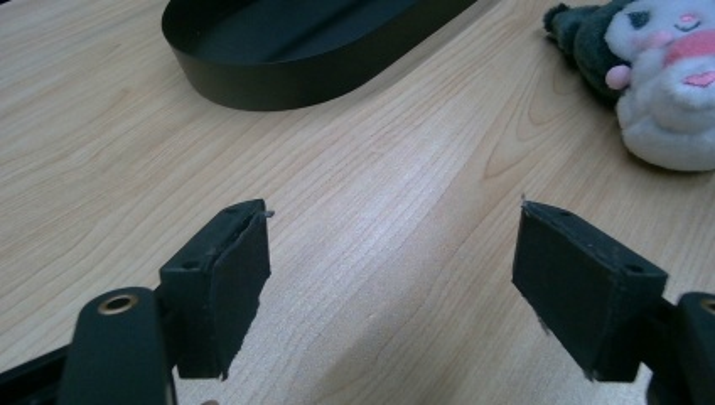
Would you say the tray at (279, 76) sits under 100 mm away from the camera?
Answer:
Nope.
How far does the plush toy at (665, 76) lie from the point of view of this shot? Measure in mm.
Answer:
I'd say 134 mm.
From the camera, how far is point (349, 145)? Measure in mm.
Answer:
I'd say 190 mm.
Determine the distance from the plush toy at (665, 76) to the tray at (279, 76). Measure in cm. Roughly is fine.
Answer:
Best guess: 17 cm.
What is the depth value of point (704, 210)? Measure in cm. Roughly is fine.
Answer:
Roughly 15 cm.
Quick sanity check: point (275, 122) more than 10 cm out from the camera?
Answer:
Yep.
